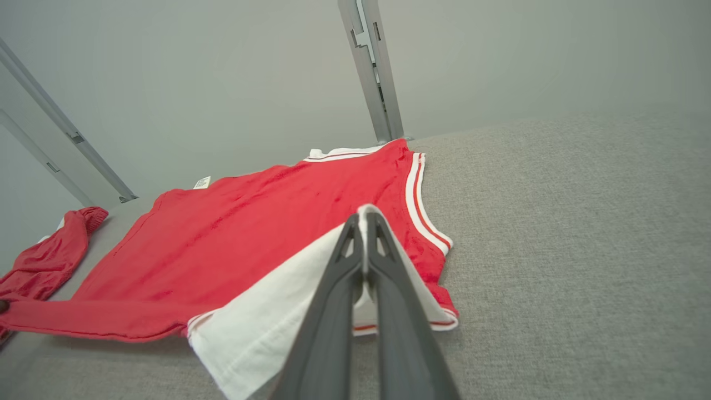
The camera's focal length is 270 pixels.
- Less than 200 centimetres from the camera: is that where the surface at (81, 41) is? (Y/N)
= Y
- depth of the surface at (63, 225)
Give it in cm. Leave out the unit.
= 46.1
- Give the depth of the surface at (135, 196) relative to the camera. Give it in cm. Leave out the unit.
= 101.4
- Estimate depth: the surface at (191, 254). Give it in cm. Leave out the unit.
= 30.0
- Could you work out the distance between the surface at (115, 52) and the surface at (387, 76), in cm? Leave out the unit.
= 70.8
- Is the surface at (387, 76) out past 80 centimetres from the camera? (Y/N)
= N
